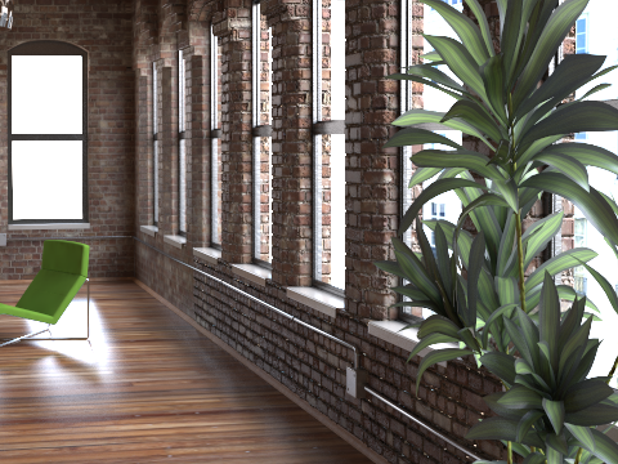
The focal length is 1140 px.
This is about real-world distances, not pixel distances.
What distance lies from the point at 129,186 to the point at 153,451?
7750 millimetres

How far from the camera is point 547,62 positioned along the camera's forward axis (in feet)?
9.49

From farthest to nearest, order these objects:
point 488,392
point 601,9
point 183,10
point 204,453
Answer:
1. point 183,10
2. point 204,453
3. point 488,392
4. point 601,9

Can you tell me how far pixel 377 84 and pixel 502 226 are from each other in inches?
99.3

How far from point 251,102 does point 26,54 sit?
17.6 ft

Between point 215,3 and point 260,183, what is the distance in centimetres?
147

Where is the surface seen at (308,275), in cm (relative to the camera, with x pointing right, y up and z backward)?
(-1, -27, -737)

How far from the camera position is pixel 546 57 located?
2.90 m

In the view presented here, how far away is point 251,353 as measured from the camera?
8.23 m

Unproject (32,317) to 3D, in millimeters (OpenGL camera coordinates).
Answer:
(-2193, -684, -8937)

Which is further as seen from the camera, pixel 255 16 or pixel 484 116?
pixel 255 16

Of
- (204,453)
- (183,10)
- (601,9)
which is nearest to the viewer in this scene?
(601,9)

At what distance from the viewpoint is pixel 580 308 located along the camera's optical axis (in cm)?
294

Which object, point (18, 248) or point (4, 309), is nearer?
point (4, 309)

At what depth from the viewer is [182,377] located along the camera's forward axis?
25.8 ft

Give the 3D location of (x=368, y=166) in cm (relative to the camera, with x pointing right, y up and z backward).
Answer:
(31, 34, -597)

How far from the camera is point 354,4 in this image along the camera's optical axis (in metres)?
6.03

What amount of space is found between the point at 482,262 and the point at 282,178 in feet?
14.5

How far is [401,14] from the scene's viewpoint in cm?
583

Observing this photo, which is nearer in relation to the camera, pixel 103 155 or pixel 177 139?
pixel 177 139

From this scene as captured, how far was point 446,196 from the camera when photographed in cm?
541

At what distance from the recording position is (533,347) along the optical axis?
2900mm

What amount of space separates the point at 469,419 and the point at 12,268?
9176mm
